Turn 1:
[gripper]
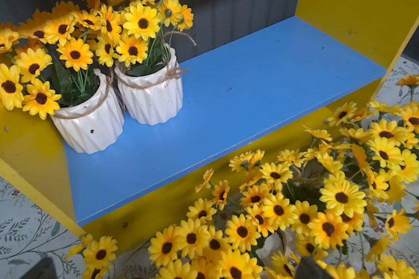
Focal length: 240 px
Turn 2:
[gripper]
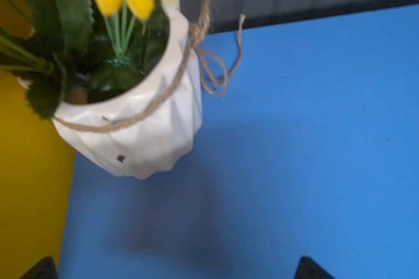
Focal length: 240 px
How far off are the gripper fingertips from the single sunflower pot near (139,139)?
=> About 2.1 inches from the single sunflower pot near (139,139).
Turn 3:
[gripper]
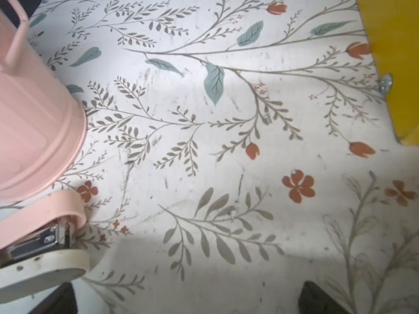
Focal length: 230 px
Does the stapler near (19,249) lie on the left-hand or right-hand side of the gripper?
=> Left, judging by the image.
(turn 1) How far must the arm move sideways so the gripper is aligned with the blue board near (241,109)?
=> Approximately 3.8 inches to the right.
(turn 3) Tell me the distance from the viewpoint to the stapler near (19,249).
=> Approximately 4.6 inches.
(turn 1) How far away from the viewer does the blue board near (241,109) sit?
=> It's 14.0 inches away.
